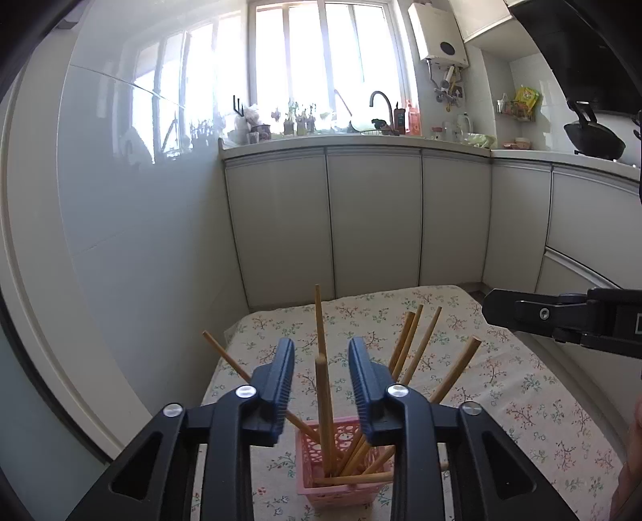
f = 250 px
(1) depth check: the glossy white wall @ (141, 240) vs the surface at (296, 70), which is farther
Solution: I'd go with the surface at (296, 70).
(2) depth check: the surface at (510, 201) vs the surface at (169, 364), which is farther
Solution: I'd go with the surface at (510, 201).
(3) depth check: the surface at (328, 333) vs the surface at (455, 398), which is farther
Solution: I'd go with the surface at (328, 333).
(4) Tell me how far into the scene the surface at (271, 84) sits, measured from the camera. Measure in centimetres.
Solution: Roughly 122.4 cm from the viewpoint.
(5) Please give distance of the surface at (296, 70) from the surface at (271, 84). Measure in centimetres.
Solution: Looks like 19.6 cm.
